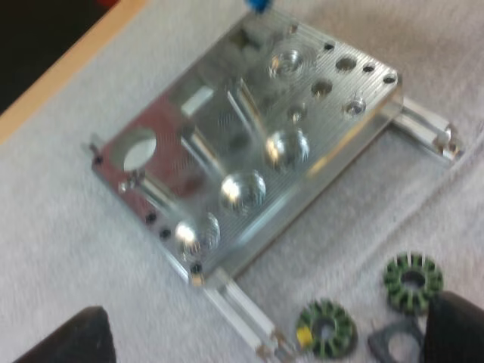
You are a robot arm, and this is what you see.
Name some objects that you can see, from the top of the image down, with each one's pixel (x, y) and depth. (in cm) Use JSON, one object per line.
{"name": "silver metal plate", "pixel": [219, 163], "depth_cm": 40.2}
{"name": "green black ring", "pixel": [423, 271], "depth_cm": 32.8}
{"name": "green black ring", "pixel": [344, 338], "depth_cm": 32.4}

